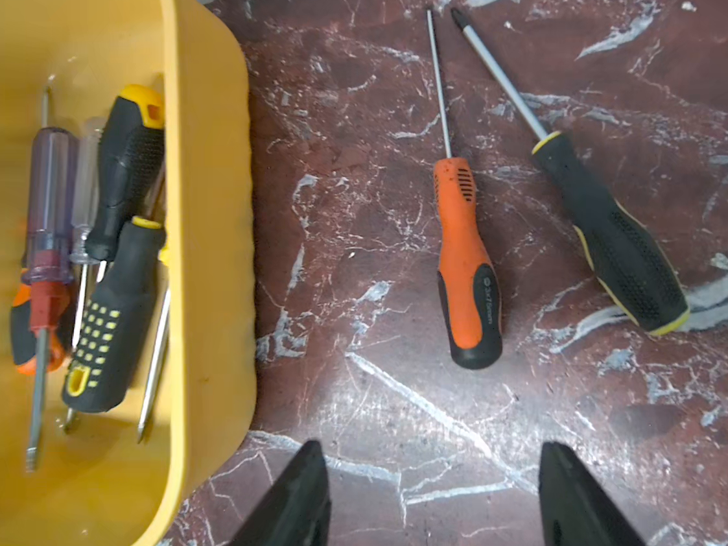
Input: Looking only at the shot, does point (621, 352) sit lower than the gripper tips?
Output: No.
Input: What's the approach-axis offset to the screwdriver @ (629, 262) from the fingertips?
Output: About 7.9cm, forward only.
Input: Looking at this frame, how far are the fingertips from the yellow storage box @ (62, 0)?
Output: Something like 27.4cm.
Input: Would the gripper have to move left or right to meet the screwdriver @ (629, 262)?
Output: My answer: right.
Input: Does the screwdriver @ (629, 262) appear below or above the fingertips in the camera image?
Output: The screwdriver @ (629, 262) appears above the fingertips in the camera image.
